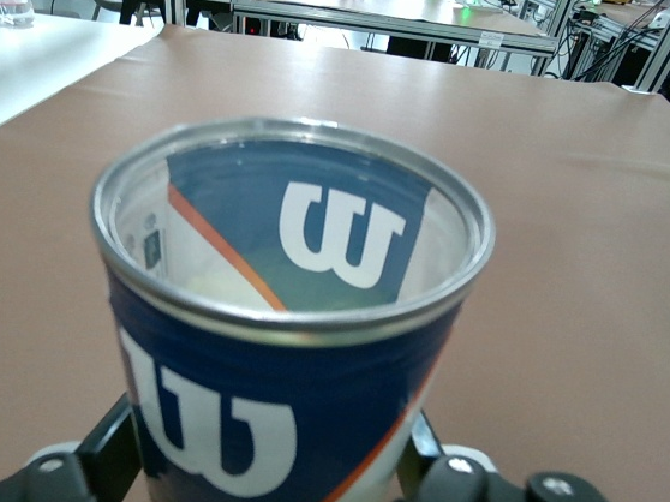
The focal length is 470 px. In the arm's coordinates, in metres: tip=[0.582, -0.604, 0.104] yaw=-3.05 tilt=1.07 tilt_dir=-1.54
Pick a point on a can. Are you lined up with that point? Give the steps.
Can: pixel (294, 262)
Where the gripper would land if lowered straight down: below the picture
Gap right in the picture: about 0.005 m
Gap up in the picture: about 0.031 m
Picture right, in the arm's axes = (cos(yaw), sin(yaw)) = (cos(-3.05), sin(-3.05)) = (-0.996, -0.091)
Picture up, in the arm's axes = (-sin(yaw), cos(yaw)) = (0.091, -0.996)
Move = gap right * picture right + gap up * picture up = 0.005 * (-0.996, -0.091) + 0.031 * (0.091, -0.996) = (-0.002, -0.031) m
New position = tip + move = (0.582, -0.604) + (-0.002, -0.031) = (0.580, -0.635) m
Length of the move = sqrt((-0.002)^2 + (-0.031)^2) = 0.031 m
Lined up (within 0.02 m)? 0.031 >= 0.02, so no
